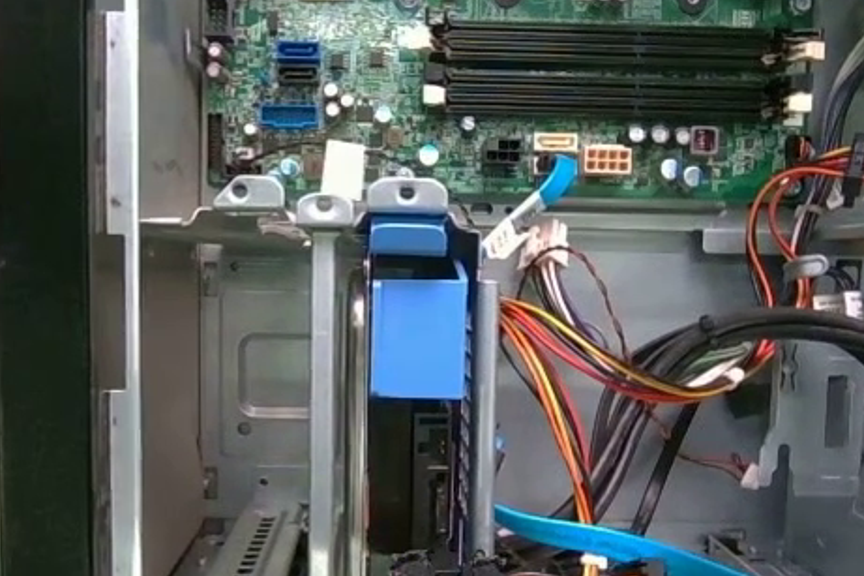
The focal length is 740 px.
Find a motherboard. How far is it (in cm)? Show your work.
Location: (475, 19)
Edge pixels: (205, 27), (810, 31)
Span in the image = √((810 - 205)² + (31 - 27)²) = 605 px
True span ≈ 23.6 cm
Depth = focal length · true span / span in the image = 740 · 23.6 / 605 = 28.9 cm
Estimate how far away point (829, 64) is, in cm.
30.7
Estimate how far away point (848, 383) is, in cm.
26.5
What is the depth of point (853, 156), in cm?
26.6
